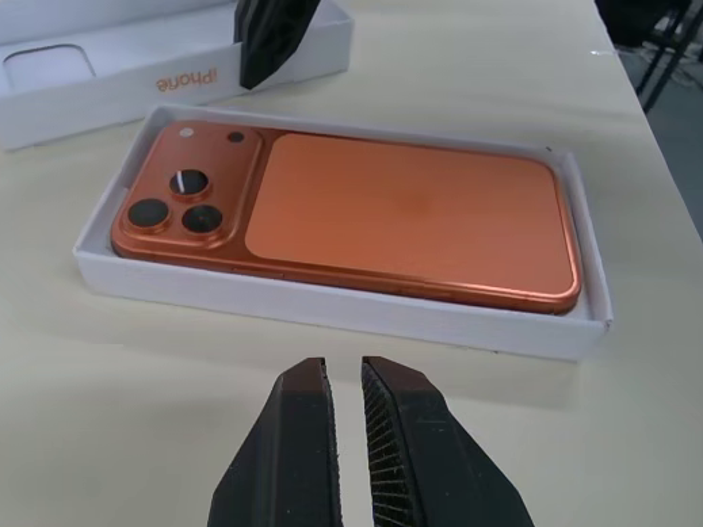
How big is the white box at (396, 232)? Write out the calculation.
True size ≈ 18.5 cm
Edge pixels: (106, 192), (600, 260)
Apparent size = √((600 - 106)² + (260 - 192)²) = 499 px
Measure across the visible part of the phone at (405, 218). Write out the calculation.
True size ≈ 15.7 cm
Edge pixels: (133, 185), (574, 240)
Apparent size = √((574 - 133)² + (240 - 185)²) = 444 px
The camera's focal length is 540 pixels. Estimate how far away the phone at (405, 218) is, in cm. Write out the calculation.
Depth = focal length · true size / apparent size = 540 · 15.7 / 444 = 19.1 cm
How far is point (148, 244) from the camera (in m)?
0.180
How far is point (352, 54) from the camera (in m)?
0.292
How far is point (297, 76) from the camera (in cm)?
27.1
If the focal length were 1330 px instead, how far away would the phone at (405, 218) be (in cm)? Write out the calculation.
Depth = focal length · true size / apparent size = 1330 · 15.7 / 444 = 47.0 cm
